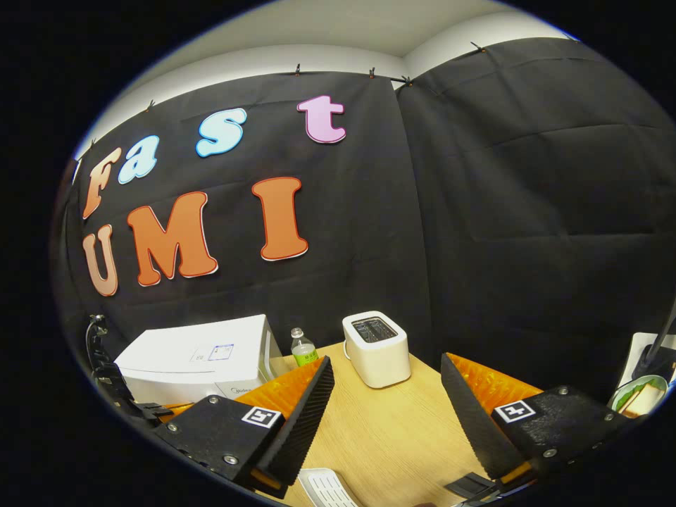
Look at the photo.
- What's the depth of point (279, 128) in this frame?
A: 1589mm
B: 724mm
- B
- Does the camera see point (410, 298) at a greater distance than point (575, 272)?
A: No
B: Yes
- B
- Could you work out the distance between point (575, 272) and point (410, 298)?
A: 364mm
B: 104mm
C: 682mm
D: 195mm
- C
